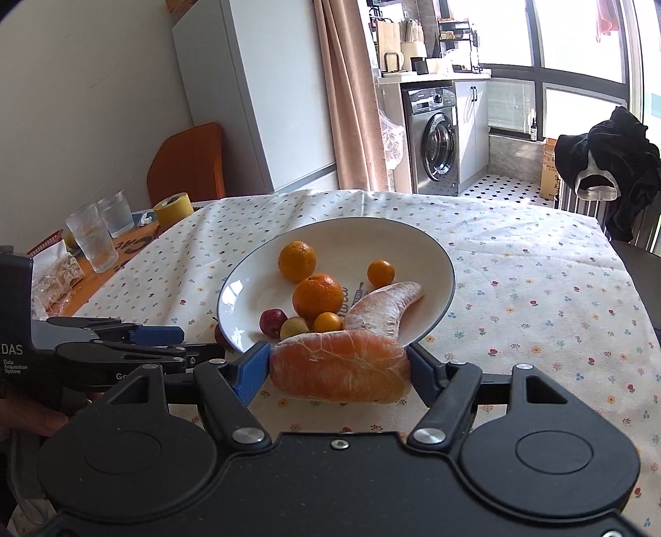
Depth-wise, of the peeled pomelo segment at (386, 306) and the surface at (413, 54), the nearer is the peeled pomelo segment at (386, 306).
In the comparison between the orange chair at (188, 163) and the yellow tape roll at (173, 209), the closer to the camera is the yellow tape roll.
The estimated distance from the white plate at (438, 256) to the yellow tape roll at (173, 209) is 50.4 centimetres.
Between the surface at (552, 174) and the white plate at (438, 256), the one more in the foreground is the white plate at (438, 256).
Of the surface at (341, 157) and the surface at (386, 491), the more remote from the camera is the surface at (341, 157).
